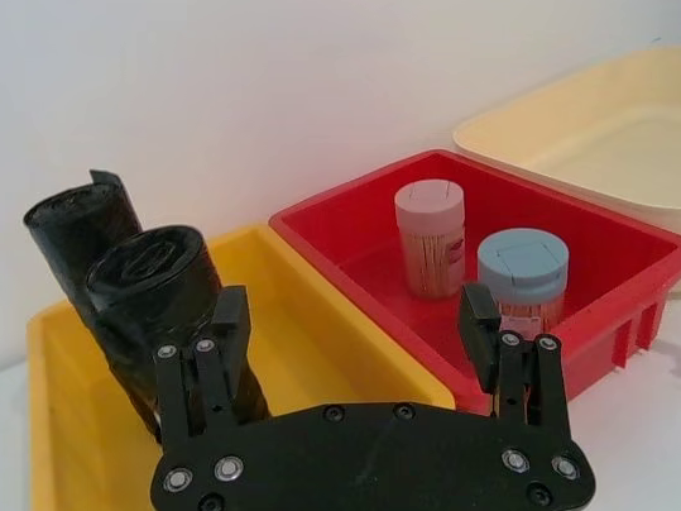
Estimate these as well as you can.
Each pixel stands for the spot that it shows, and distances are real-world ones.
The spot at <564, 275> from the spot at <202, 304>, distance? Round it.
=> 0.20 m
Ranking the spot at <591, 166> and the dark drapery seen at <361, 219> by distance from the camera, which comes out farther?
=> no dark drapery visible
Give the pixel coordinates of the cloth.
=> cloth not visible
